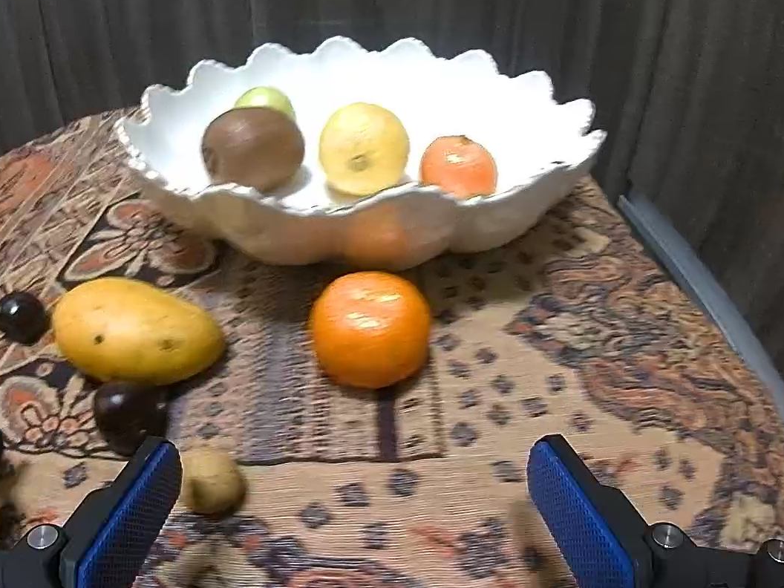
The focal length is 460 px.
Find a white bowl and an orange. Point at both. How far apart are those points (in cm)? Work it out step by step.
White bowl: at (542, 142), depth ≈ 25.7 cm
Orange: at (369, 323), depth ≈ 15.7 cm
Offset in the image plane ≈ 15.8 cm
Depth offset = 25.7 − 15.7 = 10.0 cm
Straight-line distance = √(offset in the image plane² + depth offset²) = √(15.8² + 10.0²) = 18.7 cm
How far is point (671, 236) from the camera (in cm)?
35.6
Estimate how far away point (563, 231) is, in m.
0.250
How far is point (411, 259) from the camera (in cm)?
18.3
